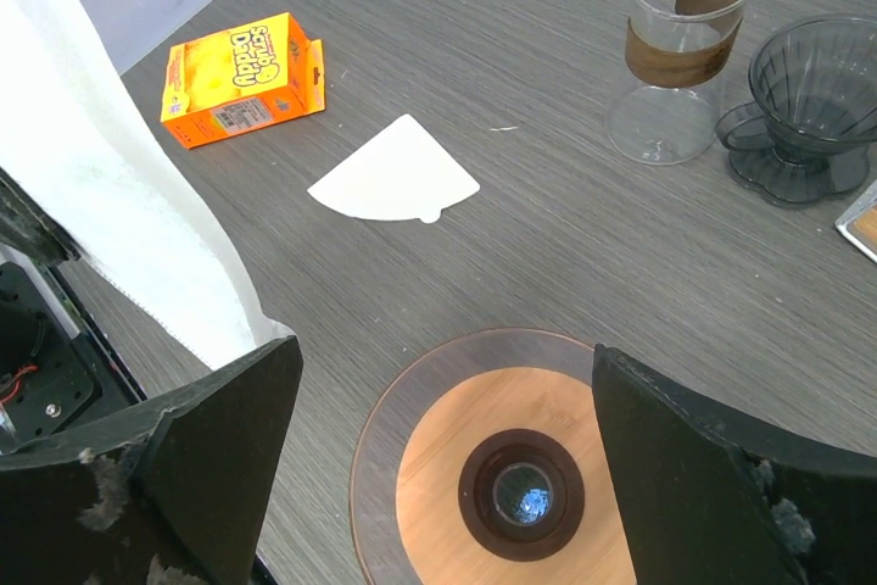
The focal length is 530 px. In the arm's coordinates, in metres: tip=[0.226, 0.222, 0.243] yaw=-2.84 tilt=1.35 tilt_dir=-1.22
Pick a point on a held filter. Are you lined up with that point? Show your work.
Held filter: pixel (93, 183)
Going straight down, the gripper lands at: (499, 438)
Offset right in the picture ≈ -0.074 m
Offset up in the picture ≈ 0.028 m
Picture right, in the arm's axes = (cos(yaw), sin(yaw)) = (cos(-2.84), sin(-2.84)) = (-0.955, -0.297)
Picture up, in the arm's axes = (-sin(yaw), cos(yaw)) = (0.297, -0.955)
Move = offset right · picture right + offset up · picture up = -0.074 · (-0.955, -0.297) + 0.028 · (0.297, -0.955) = (0.079, -0.005) m
Goal = tip + move = (0.226, 0.222) + (0.079, -0.005) = (0.305, 0.217) m
Distance to move = √(0.079² + (-0.005)²) = 0.079 m
Lined up (within 0.02 m)? 0.079 ≥ 0.02, so no
